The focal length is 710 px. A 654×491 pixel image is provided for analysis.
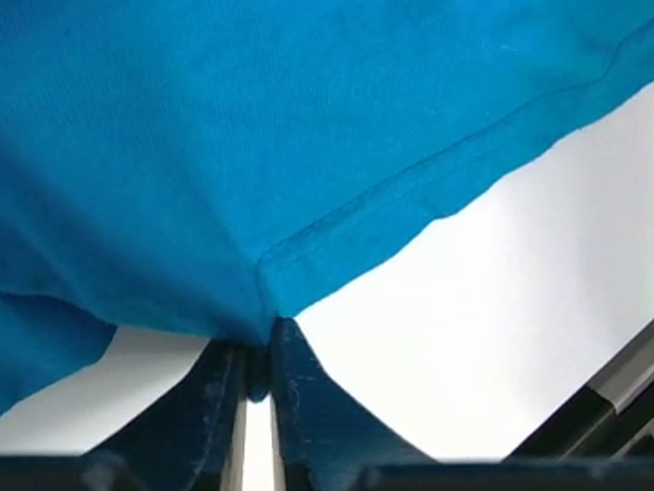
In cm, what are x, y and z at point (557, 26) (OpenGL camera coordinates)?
(4.7, 4.5, -15.0)

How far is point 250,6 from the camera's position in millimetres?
103

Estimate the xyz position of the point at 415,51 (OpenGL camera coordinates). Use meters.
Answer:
(0.016, 0.035, -0.130)

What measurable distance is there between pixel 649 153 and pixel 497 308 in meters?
0.065

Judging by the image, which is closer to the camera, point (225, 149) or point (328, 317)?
point (225, 149)

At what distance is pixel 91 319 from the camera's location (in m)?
0.121

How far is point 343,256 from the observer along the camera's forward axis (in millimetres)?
153

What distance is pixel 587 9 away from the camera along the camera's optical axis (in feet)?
0.509

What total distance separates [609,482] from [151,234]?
8.8 centimetres

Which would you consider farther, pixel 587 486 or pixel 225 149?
pixel 225 149

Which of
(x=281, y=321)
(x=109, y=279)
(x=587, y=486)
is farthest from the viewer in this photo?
(x=281, y=321)

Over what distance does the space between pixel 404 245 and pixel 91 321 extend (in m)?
0.075

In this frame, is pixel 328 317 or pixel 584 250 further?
pixel 584 250

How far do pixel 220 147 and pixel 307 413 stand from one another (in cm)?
4.5

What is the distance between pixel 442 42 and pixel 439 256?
65mm

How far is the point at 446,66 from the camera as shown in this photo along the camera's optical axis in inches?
5.33

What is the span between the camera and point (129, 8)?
0.301 feet

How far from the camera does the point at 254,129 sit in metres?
0.116

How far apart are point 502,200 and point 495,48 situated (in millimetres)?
55

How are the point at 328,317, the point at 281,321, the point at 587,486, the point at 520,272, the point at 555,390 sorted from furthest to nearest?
the point at 555,390 → the point at 520,272 → the point at 328,317 → the point at 281,321 → the point at 587,486

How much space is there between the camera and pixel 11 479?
1.29 inches

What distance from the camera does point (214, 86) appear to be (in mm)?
106

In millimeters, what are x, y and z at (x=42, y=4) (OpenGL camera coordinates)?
(-37, 31, -88)
